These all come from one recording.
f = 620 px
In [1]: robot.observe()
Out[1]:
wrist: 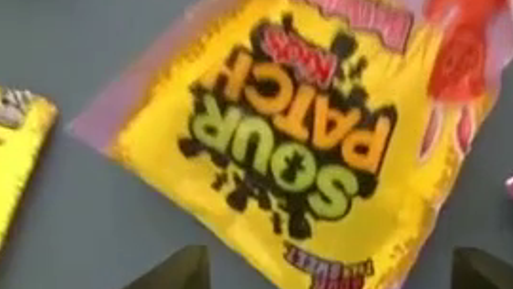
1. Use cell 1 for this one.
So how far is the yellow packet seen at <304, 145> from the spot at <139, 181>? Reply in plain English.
distance from the yellow packet seen at <304, 145> to the spot at <139, 181> is roughly 49 mm
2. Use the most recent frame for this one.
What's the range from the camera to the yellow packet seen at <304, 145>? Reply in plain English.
The yellow packet seen at <304, 145> sits 113 mm from the camera.
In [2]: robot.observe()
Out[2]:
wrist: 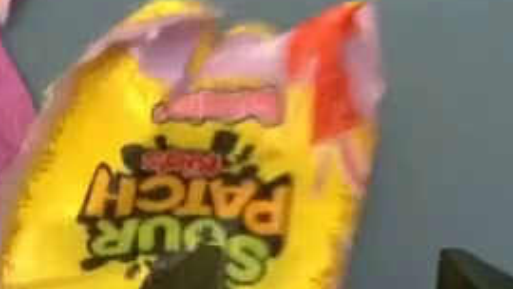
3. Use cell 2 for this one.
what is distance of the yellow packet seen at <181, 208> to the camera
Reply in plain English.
Relative to the camera, the yellow packet seen at <181, 208> sits at a depth of 113 mm.
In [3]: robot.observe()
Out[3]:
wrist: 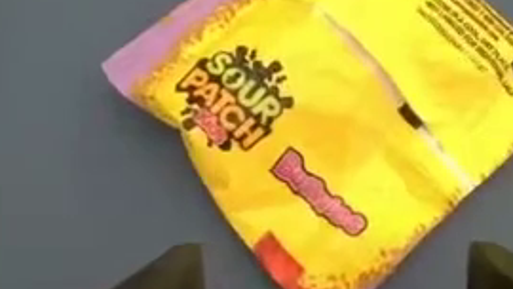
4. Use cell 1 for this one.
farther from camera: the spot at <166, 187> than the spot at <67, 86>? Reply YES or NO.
NO.
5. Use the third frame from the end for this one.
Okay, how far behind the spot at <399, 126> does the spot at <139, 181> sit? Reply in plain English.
With the spot at <399, 126> set to zero depth, the spot at <139, 181> sits at 34 mm.
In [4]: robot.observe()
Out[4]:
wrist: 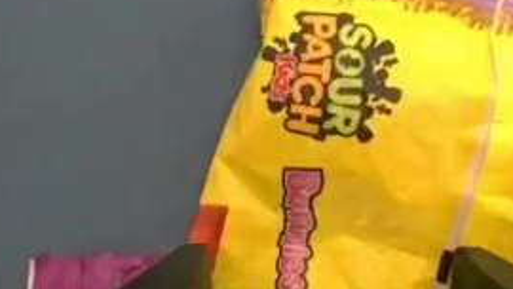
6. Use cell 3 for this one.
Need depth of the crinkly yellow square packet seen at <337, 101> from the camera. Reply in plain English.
In camera coordinates, the crinkly yellow square packet seen at <337, 101> has a depth of 136 mm.
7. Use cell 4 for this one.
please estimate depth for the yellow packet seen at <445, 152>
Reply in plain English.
The yellow packet seen at <445, 152> appears at a camera distance of 106 mm.
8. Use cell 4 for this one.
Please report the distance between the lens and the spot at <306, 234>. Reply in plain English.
The camera is separated from the spot at <306, 234> by 106 mm.
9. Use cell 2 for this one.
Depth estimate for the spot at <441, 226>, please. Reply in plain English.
The spot at <441, 226> sits 131 mm from the camera.
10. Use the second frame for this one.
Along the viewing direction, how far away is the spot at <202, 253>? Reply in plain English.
The estimated depth of the spot at <202, 253> from the camera is 100 mm.
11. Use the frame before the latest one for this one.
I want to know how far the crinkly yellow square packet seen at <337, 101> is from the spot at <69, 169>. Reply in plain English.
As the crow flies, the crinkly yellow square packet seen at <337, 101> to the spot at <69, 169> is 63 mm.
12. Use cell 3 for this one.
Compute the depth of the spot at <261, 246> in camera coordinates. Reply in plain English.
The spot at <261, 246> appears at a camera distance of 129 mm.
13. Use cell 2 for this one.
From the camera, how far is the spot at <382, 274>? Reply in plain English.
The depth of the spot at <382, 274> is 130 mm.
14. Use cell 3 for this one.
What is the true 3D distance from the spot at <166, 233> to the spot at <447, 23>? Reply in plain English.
The estimated distance from the spot at <447, 23> to the spot at <166, 233> is 80 mm.
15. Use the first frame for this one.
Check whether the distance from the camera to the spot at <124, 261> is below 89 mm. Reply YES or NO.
NO.
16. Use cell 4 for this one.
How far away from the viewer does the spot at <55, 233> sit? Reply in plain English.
Relative to the camera, the spot at <55, 233> sits at a depth of 111 mm.
